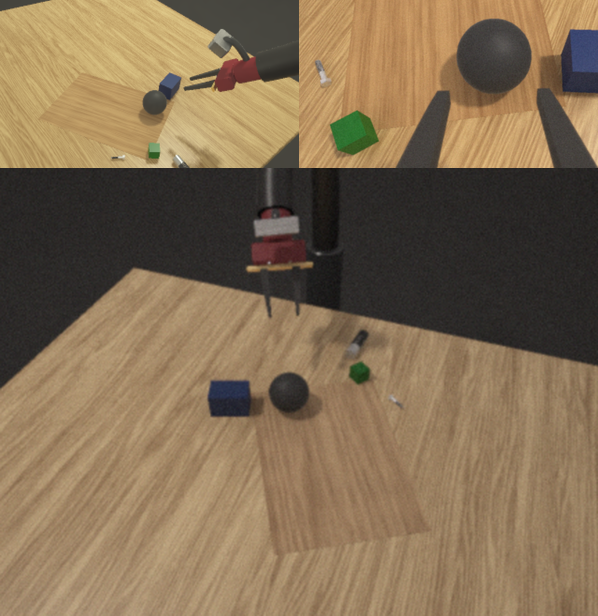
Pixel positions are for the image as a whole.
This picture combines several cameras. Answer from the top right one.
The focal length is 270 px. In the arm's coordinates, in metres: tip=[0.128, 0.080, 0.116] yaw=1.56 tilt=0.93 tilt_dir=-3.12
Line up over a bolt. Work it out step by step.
Bolt: pixel (322, 74)
Going straight down, the gripper lands at: (500, 148)
Gap right in the picture ≈ -0.182 m
Gap up in the picture ≈ 0.079 m
Picture right, in the arm's axes = (cos(yaw), sin(yaw)) = (cos(1.56), sin(1.56)) = (0.011, 1.000)
Picture up, in the arm's axes = (-sin(yaw), cos(yaw)) = (-1.000, 0.011)
Move = gap right · picture right + gap up · picture up = -0.182 · (0.011, 1.000) + 0.079 · (-1.000, 0.011) = (-0.081, -0.181) m
Target = tip + move = (0.128, 0.080) + (-0.081, -0.181) = (0.047, -0.101) m
Length of the move = √((-0.081)² + (-0.181)²) = 0.198 m
Lined up to begin with (within 0.02 m)? 0.198 ≥ 0.02, so no
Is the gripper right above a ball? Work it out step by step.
Ball: pixel (493, 56)
Going straight down, the gripper lands at: (500, 148)
Gap right in the picture ≈ -0.002 m
Gap up in the picture ≈ 0.060 m
Picture right, in the arm's axes = (cos(yaw), sin(yaw)) = (cos(1.56), sin(1.56)) = (0.011, 1.000)
Picture up, in the arm's axes = (-sin(yaw), cos(yaw)) = (-1.000, 0.011)
Move = gap right · picture right + gap up · picture up = -0.002 · (0.011, 1.000) + 0.060 · (-1.000, 0.011) = (-0.060, -0.001) m
Target = tip + move = (0.128, 0.080) + (-0.060, -0.001) = (0.068, 0.079) m
Length of the move = √((-0.060)² + (-0.001)²) = 0.060 m
Lined up (within 0.02 m)? 0.060 ≥ 0.02, so no
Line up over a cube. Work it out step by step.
Cube: pixel (354, 133)
Going straight down, the gripper lands at: (500, 148)
Gap right in the picture ≈ -0.125 m
Gap up in the picture ≈ 0.012 m
Picture right, in the arm's axes = (cos(yaw), sin(yaw)) = (cos(1.56), sin(1.56)) = (0.011, 1.000)
Picture up, in the arm's axes = (-sin(yaw), cos(yaw)) = (-1.000, 0.011)
Move = gap right · picture right + gap up · picture up = -0.125 · (0.011, 1.000) + 0.012 · (-1.000, 0.011) = (-0.013, -0.125) m
Target = tip + move = (0.128, 0.080) + (-0.013, -0.125) = (0.115, -0.045) m
Length of the move = √((-0.013)² + (-0.125)²) = 0.126 m
Lined up to begin with (within 0.02 m)? 0.126 ≥ 0.02, so no
